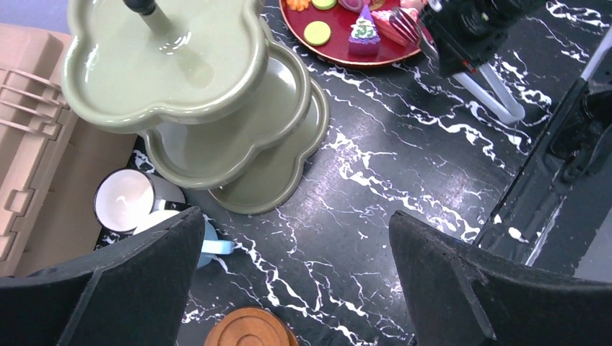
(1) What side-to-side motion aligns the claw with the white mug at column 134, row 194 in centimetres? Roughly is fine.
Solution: 22 centimeters left or so.
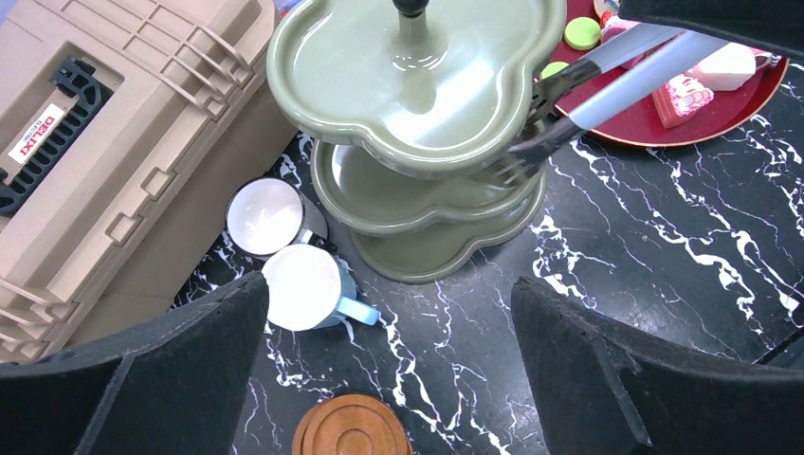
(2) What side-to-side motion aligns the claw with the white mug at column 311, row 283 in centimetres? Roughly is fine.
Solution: 8 centimeters left or so.
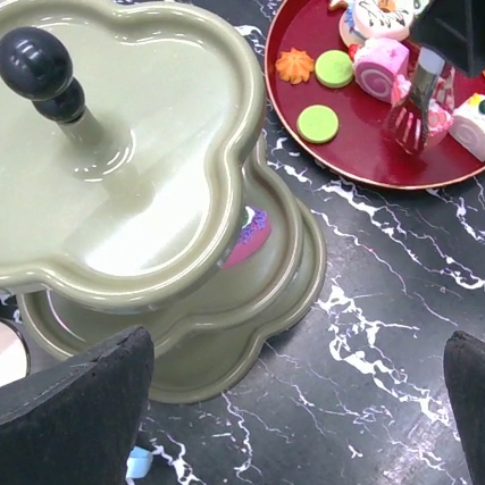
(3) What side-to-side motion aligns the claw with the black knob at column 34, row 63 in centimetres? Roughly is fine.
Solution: 11 centimeters left or so.
